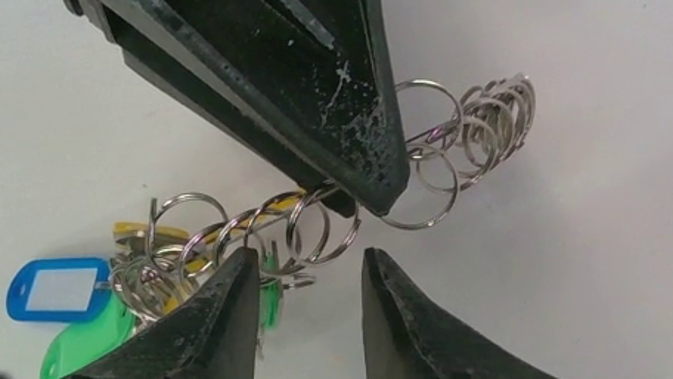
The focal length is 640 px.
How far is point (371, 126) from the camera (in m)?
0.141
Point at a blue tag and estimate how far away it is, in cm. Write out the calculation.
Pixel: (56, 291)
Endpoints: (59, 258), (59, 322)
Apparent size = 322 - 258 = 64 px
Real size ≈ 2.3 cm
Depth = focal length * real size / apparent size = 640 * 2.3 / 64 = 23.0 cm
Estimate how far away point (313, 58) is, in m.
0.138
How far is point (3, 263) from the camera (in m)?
0.226
